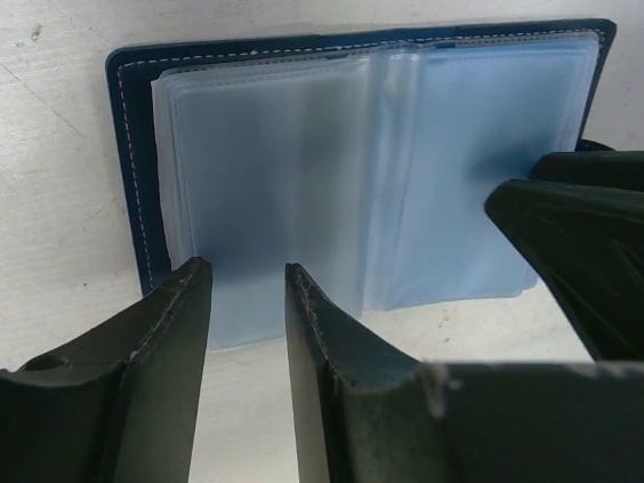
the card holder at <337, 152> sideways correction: right 2.8cm
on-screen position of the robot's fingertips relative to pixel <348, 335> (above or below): above
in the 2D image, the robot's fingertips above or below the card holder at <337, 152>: below
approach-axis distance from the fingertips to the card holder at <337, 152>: 3.0cm
